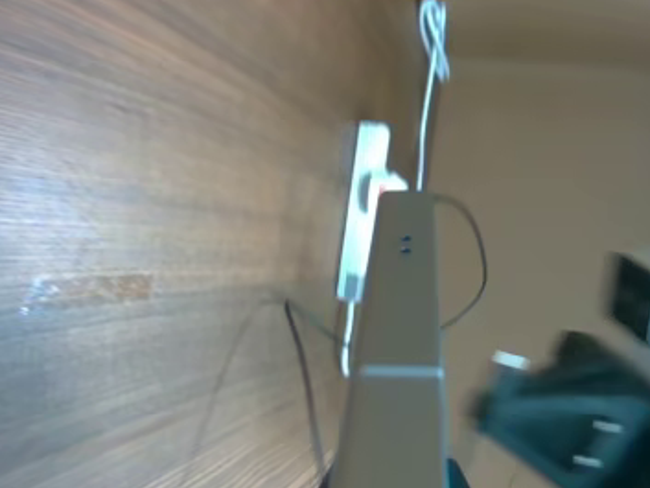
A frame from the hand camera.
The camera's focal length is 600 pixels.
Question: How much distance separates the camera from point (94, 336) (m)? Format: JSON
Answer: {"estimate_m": 0.332}

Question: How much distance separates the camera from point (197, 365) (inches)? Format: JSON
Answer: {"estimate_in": 17.0}

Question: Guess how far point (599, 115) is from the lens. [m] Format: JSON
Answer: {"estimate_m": 0.975}

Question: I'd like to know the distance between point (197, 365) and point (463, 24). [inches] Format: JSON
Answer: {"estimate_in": 27.9}

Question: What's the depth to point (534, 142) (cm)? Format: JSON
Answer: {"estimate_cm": 101.0}

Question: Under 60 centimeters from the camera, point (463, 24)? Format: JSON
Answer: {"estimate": false}

